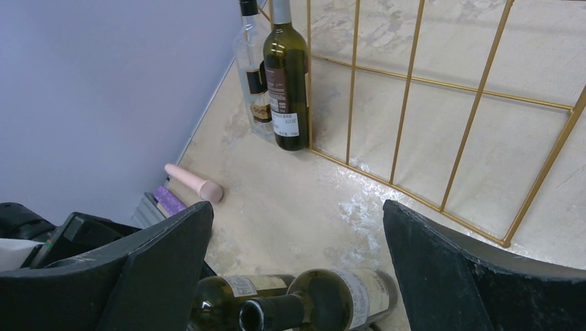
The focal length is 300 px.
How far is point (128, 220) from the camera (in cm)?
85.5
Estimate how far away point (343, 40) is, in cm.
63.0
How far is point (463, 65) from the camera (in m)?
0.48
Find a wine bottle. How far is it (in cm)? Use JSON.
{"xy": [285, 46], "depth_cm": 46.6}
